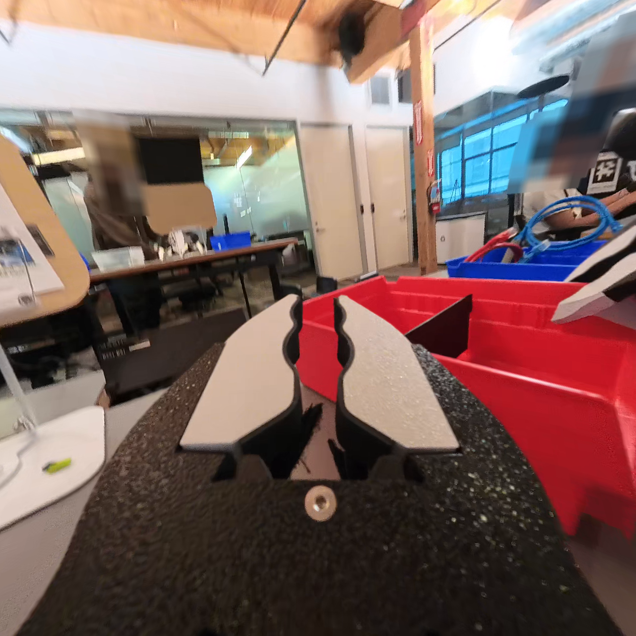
Point (536, 306): less than 20 cm from camera?
(a) Yes (b) No
b
What's the distance from my viewpoint to point (606, 354)?
(a) 10.8 cm (b) 16.6 cm (c) 25.7 cm (d) 39.6 cm
c
Would point (184, 238) be farther from the viewpoint than point (423, 594)?
(a) No (b) Yes
b
Measure point (536, 306) to point (498, 435), straight line.
(a) 55.4 cm (b) 29.9 cm
b
Report the point-to-point distance between point (184, 238) and point (486, 125).
(a) 516.5 cm (b) 1113.6 cm
a
Compared with point (498, 435), is point (314, 16) closer to the camera?
(a) Yes (b) No
b
Where along the depth axis is point (486, 125), counting from the camera?
(a) 710.2 cm (b) 435.0 cm
b
